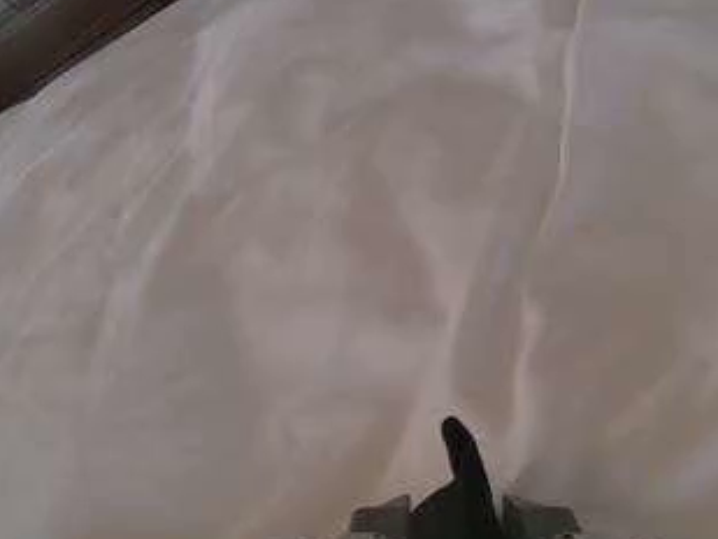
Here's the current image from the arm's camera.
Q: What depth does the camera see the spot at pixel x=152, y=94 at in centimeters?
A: 87.0 centimetres
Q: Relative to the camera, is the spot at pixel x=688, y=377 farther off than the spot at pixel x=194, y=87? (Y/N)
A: N
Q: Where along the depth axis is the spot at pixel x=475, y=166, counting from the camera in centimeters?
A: 40.2 centimetres
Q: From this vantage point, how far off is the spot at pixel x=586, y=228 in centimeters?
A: 32.2 centimetres
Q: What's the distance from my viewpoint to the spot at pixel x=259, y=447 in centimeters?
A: 33.9 centimetres
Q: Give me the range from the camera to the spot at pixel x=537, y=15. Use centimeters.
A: 49.0 centimetres
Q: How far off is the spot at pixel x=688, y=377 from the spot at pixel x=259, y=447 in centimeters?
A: 16.7 centimetres
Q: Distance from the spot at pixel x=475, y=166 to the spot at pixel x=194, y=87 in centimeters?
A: 44.1 centimetres
